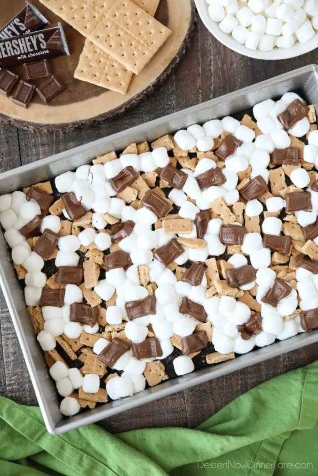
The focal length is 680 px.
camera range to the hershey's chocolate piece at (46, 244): 0.673 m
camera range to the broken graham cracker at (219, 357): 0.665 m
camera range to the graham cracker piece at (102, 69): 0.670 m
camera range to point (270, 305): 0.669 m
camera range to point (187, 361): 0.666 m
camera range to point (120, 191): 0.682 m
